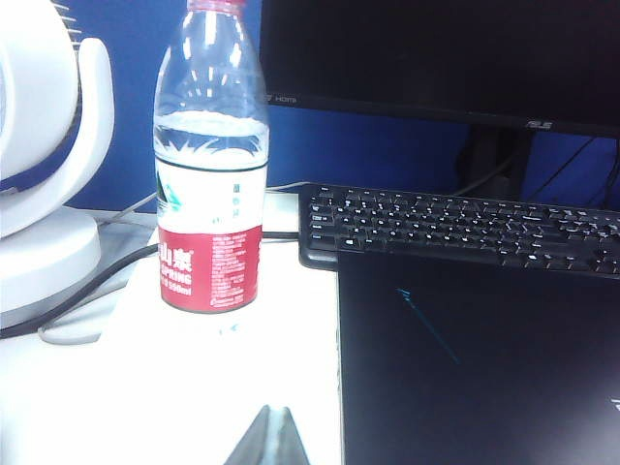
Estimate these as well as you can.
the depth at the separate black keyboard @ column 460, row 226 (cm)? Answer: The separate black keyboard @ column 460, row 226 sits about 48.4 cm away.
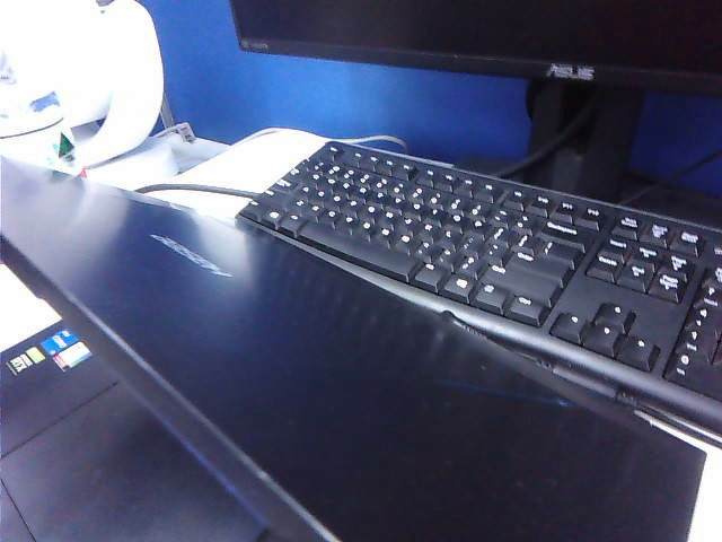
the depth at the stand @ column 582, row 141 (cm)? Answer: The stand @ column 582, row 141 sits about 39.9 cm away.
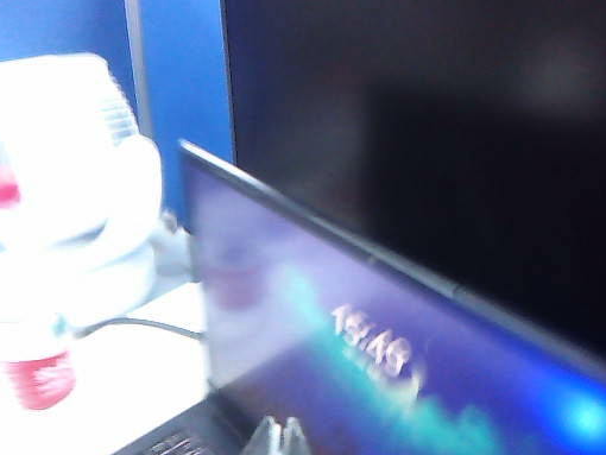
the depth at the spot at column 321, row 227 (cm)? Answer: The spot at column 321, row 227 sits about 27.9 cm away.
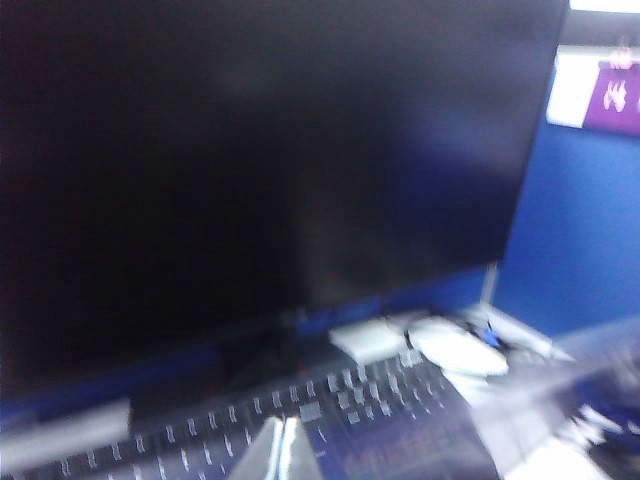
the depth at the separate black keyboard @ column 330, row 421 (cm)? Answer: The separate black keyboard @ column 330, row 421 sits about 45.5 cm away.
